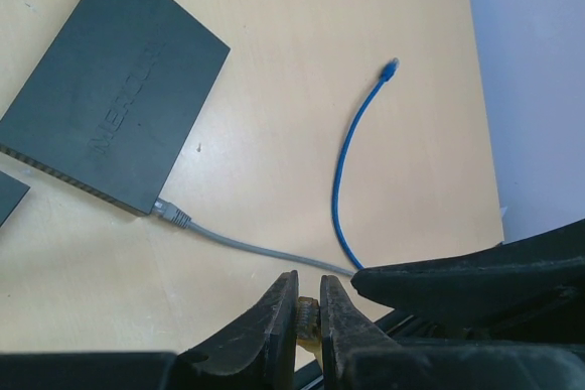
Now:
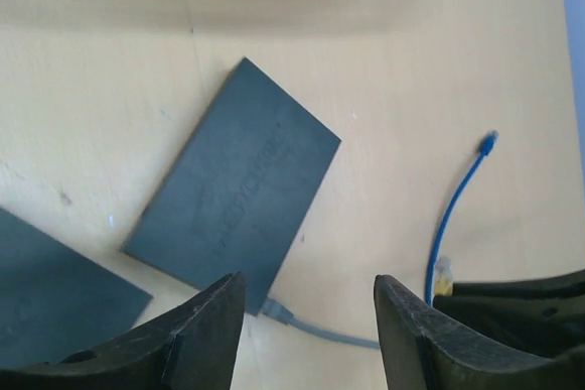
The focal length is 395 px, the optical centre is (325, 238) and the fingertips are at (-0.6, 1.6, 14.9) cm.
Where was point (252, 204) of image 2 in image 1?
[135, 103]
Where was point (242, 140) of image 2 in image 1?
[118, 39]
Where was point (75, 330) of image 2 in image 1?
out of view
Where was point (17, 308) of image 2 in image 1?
out of view
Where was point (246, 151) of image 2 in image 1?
[124, 50]
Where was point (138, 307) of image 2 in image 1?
[16, 198]
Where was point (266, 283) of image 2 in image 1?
[157, 184]
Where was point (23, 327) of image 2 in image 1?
out of view
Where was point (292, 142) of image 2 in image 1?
[176, 45]
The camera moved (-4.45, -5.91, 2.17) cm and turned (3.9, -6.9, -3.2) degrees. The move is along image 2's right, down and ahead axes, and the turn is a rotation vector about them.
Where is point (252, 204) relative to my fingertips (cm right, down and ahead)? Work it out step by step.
Same point in image 1: (135, 103)
Lens distortion: small
Corrected for the turn = (135, 103) rotated by (-3.9, 6.9, 3.2) degrees = (200, 130)
Parallax in y = 130 − 204 = -74 px
Pixels from centre = 130 − 238 = -108 px
Depth = (focal length × move down − pixels from centre × move ahead) ÷ parallax = (395 × (-5.91) − (-108) × 2.17) ÷ (-74) = (-2334.45 − (-234.36)) ÷ (-74) = -2100.09 ÷ (-74) = 28.4 cm
Right of the camera = (x − centre x) × depth ÷ focal length = (252 − 325) × 28.4 ÷ 395 = -5.2 cm
Down from the camera = (y − centre y) × depth ÷ focal length = (204 − 238) × 28.4 ÷ 395 = -2.4 cm
From the fingertips = (right, down, depth) − fingertips = (-5.2, -2.4, 28.4) − (-0.6, 1.6, 14.9) = (-4.6, -4.0, 13.5) cm
Between the fingers? no
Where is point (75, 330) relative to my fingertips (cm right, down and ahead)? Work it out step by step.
Same point in image 1: out of view, so can't triangulate
Depth ≈ 21.8 cm
Right of the camera ≈ -14.0 cm
Down from the camera ≈ 5.1 cm
From the fingertips = (right, down, depth) − fingertips = (-14.0, 5.1, 21.8) − (-0.6, 1.6, 14.9) = (-13.4, 3.5, 6.9) cm
Between the fingers? no
